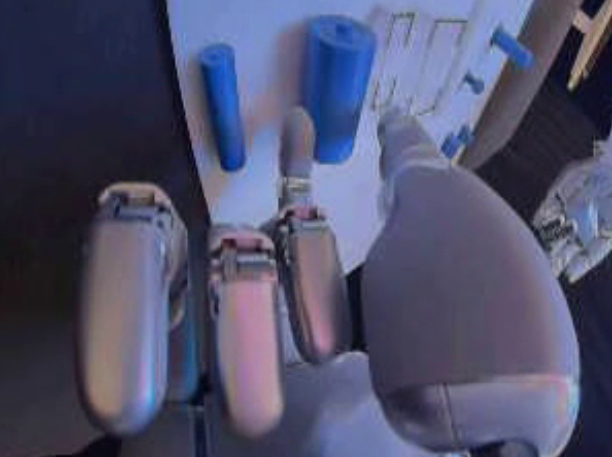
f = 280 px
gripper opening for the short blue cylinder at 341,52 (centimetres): 3
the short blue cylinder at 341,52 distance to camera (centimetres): 11
